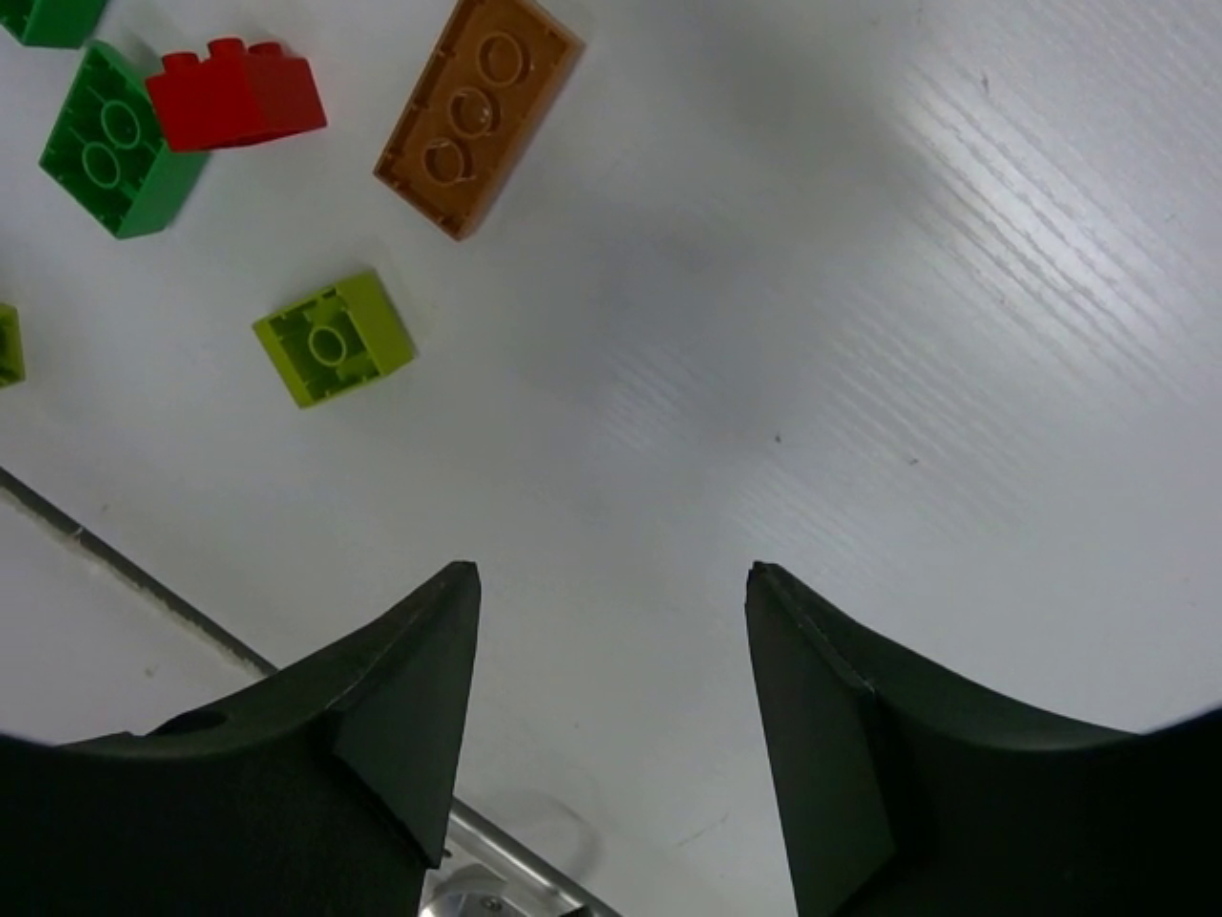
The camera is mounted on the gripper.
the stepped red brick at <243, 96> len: 4.3 centimetres
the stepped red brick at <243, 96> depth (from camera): 19.9 centimetres
